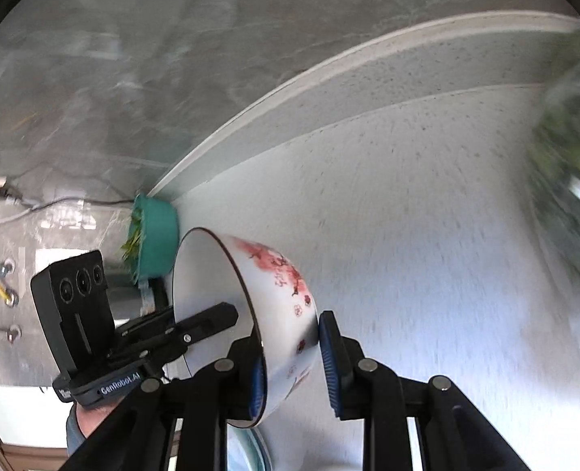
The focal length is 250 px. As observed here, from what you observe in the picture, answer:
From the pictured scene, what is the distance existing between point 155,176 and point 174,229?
12.5cm

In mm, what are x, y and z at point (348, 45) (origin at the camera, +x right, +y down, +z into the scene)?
(42, -142, 142)

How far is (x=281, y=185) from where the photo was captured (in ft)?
0.927

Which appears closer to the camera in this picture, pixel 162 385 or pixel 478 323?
pixel 162 385

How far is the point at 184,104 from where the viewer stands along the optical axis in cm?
21.7

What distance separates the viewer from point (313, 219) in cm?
24.6

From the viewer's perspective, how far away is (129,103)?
19.4 cm

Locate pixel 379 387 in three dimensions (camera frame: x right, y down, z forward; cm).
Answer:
(2.7, 4.6, 6.2)

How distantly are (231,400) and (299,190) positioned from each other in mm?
224

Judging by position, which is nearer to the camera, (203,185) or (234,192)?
(234,192)

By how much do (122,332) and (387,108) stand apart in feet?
0.983

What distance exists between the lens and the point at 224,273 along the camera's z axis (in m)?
0.154

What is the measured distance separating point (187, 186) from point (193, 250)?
1.162ft

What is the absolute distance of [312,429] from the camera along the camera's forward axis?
8.55 inches

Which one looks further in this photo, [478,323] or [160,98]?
[160,98]

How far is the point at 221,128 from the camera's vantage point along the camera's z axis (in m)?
0.277

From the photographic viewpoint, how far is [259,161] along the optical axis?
0.317m

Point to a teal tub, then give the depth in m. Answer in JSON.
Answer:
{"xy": [158, 237], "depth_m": 0.463}
